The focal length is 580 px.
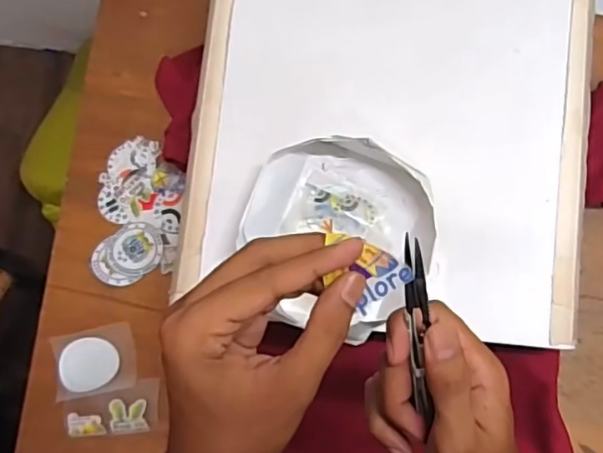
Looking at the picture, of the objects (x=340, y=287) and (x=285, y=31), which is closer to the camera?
(x=340, y=287)

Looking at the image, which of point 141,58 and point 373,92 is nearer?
point 373,92

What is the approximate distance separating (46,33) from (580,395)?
1.92 m

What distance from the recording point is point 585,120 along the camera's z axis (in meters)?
0.58

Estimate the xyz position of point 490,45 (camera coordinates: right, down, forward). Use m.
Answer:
(0.200, -0.188, 0.598)

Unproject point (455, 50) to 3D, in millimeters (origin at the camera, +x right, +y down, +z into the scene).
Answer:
(163, -181, 600)

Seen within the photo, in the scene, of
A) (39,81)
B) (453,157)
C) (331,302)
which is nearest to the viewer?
(331,302)

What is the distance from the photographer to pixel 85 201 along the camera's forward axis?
77.2 cm

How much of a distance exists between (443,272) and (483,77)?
20.9cm

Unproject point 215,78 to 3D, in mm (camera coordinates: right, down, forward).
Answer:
(-83, -149, 616)

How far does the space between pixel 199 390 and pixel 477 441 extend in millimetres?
143

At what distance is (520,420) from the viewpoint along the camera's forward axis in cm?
62.1

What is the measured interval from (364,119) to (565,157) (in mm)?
209

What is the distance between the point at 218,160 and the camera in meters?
0.60

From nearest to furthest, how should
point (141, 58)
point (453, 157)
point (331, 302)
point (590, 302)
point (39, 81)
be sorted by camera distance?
point (331, 302) < point (453, 157) < point (590, 302) < point (141, 58) < point (39, 81)

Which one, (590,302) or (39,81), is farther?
(39,81)

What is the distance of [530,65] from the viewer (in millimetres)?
590

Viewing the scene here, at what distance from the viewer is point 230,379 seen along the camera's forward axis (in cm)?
27.2

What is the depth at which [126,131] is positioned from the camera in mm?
790

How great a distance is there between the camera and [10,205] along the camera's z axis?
1.73 metres

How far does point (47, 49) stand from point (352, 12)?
4.504 feet

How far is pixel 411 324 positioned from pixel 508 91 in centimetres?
37.6

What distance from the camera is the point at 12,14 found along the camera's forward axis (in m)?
1.93
